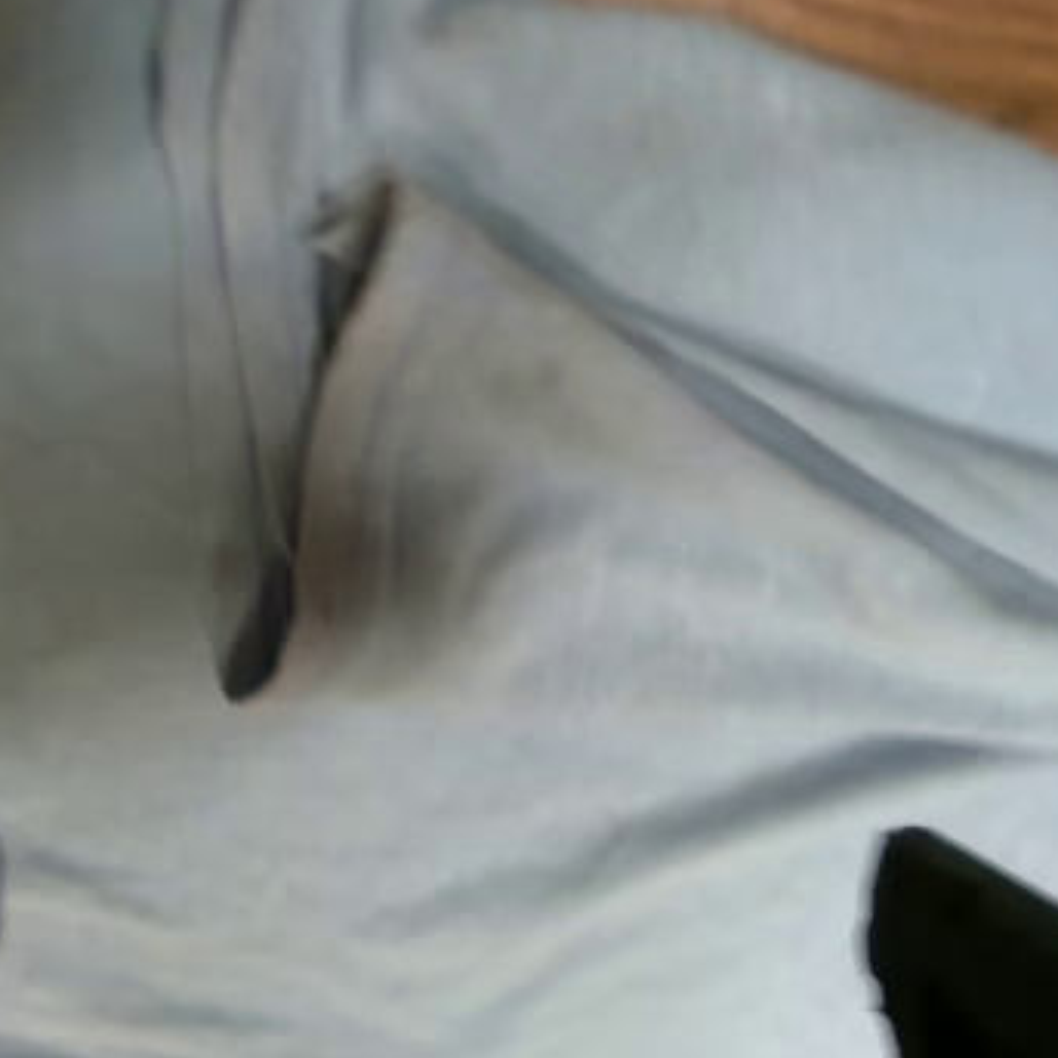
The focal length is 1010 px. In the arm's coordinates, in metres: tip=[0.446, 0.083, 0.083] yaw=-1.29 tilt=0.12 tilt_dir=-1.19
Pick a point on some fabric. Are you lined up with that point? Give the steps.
Fabric: at (828, 461)
Where the gripper would land: (371, 481)
Gap right in the image ≈ 0.085 m
Gap up in the image ≈ -0.001 m
Image right, in the arm's axes = (cos(yaw), sin(yaw)) = (cos(-1.29), sin(-1.29)) = (0.277, -0.961)
Image up, in the arm's axes = (-sin(yaw), cos(yaw)) = (0.961, 0.277)
Move = gap right × image right + gap up × image up = 0.085 × (0.277, -0.961) + (-0.001) × (0.961, 0.277) = (0.023, -0.082) m
Goal = tip + move = (0.446, 0.083) + (0.023, -0.082) = (0.469, 0.001) m
Distance to move = √(0.023² + (-0.082)²) = 0.085 m
Lined up (within 0.02 m)? 0.085 ≥ 0.02, so no
